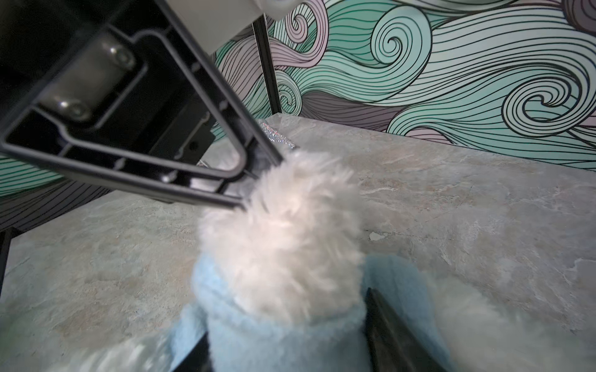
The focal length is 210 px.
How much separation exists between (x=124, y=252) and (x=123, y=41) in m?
0.391

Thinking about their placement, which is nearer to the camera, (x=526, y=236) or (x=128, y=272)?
(x=526, y=236)

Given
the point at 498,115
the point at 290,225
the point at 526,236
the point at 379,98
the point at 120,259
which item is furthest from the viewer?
the point at 379,98

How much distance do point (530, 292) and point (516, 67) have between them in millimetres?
373

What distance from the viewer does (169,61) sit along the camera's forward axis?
2.92 inches

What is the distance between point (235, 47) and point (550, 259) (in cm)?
82.6

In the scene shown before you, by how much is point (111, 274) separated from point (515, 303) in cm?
50.9

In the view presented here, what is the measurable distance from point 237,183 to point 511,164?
1.662 ft

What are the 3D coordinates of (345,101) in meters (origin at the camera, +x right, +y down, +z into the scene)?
(0.118, -0.229, 0.634)

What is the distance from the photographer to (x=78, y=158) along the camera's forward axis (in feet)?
0.198

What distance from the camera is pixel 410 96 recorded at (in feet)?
1.681

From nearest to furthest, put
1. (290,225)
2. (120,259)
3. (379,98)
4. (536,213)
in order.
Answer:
(290,225) → (536,213) → (120,259) → (379,98)

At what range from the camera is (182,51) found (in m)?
0.069

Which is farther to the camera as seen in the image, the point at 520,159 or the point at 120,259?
the point at 520,159

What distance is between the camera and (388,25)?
0.478 meters

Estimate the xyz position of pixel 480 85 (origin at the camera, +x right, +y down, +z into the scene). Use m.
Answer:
(0.349, -0.184, 0.422)

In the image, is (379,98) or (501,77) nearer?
(501,77)

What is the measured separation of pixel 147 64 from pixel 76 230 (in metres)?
0.524

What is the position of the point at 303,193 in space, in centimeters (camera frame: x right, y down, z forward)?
(-0.1, 0.3, 5.5)

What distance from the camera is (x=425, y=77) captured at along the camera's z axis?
476mm

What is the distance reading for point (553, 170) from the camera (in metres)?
0.354

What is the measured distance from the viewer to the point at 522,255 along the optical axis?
0.249 metres

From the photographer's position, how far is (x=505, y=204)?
12.32 inches
